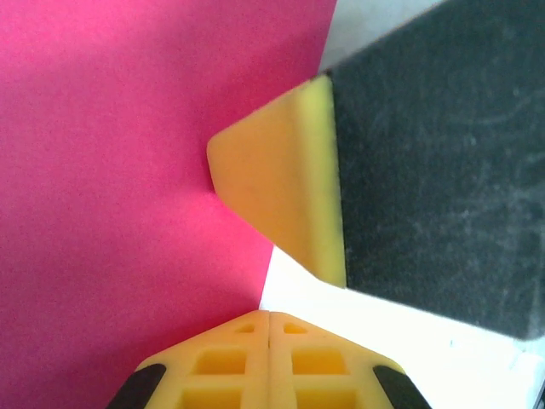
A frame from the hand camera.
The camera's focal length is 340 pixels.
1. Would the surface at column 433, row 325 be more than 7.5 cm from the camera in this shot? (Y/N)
Y
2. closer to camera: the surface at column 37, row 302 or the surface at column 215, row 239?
surface at column 37, row 302
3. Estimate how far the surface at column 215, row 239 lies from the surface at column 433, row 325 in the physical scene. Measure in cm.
12.3
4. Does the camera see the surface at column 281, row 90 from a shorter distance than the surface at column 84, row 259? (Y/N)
N
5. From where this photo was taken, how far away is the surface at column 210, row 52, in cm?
7.8
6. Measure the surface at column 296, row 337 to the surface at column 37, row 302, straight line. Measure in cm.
5.3
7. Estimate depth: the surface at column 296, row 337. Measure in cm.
7.5
